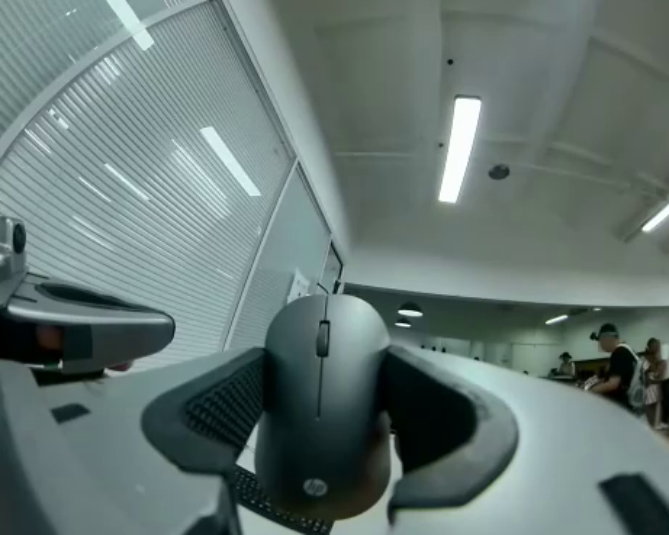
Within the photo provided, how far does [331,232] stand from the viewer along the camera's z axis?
91.32 inches

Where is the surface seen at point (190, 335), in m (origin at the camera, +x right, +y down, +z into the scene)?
(-0.609, 0.306, 0.828)

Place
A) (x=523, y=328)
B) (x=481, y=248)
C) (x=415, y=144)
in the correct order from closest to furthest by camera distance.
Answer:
1. (x=415, y=144)
2. (x=481, y=248)
3. (x=523, y=328)

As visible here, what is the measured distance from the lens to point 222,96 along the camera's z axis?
740 millimetres

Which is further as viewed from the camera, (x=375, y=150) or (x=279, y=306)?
(x=375, y=150)

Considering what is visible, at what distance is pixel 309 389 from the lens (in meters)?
0.087

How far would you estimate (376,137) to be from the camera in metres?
2.333

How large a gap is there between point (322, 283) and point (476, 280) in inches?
85.28

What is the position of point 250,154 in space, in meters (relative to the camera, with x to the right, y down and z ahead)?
(-0.438, -0.582, 0.997)

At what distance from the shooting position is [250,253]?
3.728 feet

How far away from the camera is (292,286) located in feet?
5.336

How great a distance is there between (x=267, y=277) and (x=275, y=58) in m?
1.388

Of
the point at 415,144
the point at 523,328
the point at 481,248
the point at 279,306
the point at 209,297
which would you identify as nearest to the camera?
the point at 209,297

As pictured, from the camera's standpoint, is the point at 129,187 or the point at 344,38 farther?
the point at 344,38

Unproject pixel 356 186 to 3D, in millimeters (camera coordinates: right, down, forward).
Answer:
(333, -1212, 3123)

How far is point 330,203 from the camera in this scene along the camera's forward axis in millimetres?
2181

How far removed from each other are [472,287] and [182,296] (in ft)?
10.617

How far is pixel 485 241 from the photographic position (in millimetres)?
2933

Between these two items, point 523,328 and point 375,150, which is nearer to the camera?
point 375,150

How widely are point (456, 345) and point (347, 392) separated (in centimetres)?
703.1

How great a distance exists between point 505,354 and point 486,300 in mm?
3755

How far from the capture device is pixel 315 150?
1.705 metres

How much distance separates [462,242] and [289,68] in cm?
310.0
